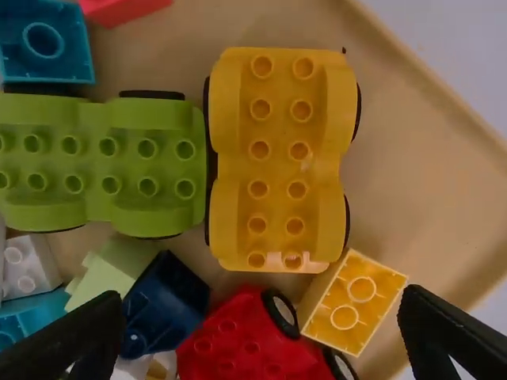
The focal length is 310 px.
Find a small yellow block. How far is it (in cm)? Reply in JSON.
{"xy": [352, 301], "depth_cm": 14.4}
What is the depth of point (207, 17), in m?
0.14
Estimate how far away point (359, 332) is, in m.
0.15
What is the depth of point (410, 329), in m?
0.09
